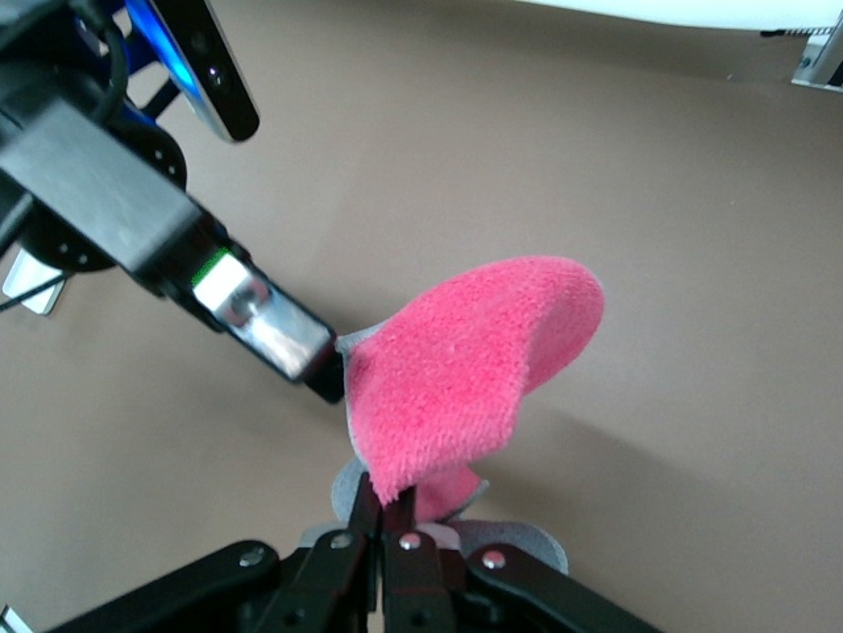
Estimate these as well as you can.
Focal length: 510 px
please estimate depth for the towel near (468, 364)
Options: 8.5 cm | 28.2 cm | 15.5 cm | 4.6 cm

15.5 cm

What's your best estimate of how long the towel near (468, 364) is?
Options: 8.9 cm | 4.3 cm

8.9 cm

